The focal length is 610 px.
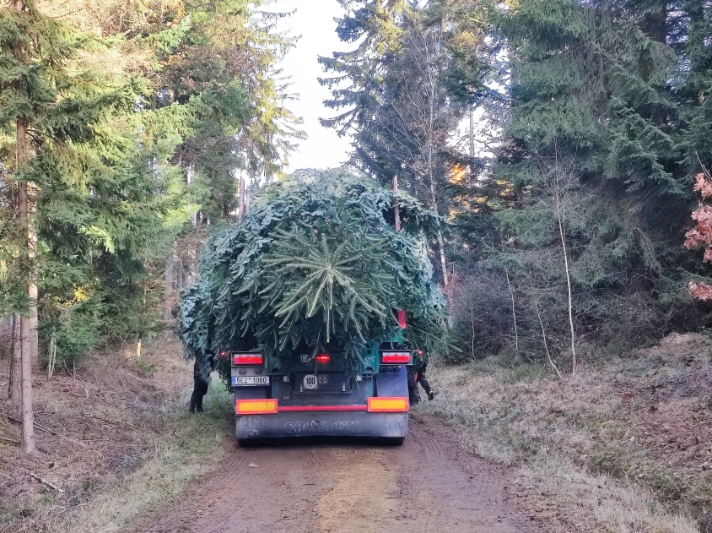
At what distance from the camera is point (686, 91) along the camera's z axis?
1442 centimetres

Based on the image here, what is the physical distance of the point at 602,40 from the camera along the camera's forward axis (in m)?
16.0

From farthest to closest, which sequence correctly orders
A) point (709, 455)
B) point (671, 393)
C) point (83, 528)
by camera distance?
point (671, 393) → point (709, 455) → point (83, 528)

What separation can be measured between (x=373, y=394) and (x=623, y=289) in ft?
30.6

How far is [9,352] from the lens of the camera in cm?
1269

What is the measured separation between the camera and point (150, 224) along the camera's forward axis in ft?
27.1

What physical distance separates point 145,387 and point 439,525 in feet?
39.9

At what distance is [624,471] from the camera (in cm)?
708

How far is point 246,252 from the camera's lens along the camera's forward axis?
27.0 feet

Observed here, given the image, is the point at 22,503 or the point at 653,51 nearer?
the point at 22,503

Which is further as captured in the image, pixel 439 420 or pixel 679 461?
pixel 439 420

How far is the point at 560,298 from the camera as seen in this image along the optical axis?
14454 mm

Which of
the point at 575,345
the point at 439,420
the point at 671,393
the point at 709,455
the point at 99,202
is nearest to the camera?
the point at 709,455

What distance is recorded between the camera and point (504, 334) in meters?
17.2

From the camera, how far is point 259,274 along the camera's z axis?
771cm

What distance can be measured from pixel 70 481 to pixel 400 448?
14.9ft

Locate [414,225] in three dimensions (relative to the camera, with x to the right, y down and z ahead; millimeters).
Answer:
(955, -661, 9905)

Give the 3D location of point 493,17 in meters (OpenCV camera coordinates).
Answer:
(3.73, -6.73, 16.48)

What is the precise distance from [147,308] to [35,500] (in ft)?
33.3

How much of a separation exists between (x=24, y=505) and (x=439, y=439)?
6078 millimetres

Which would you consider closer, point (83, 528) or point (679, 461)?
point (83, 528)

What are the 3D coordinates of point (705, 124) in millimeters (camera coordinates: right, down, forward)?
(7063, -2862, 12362)

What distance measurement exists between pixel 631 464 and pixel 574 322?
818cm
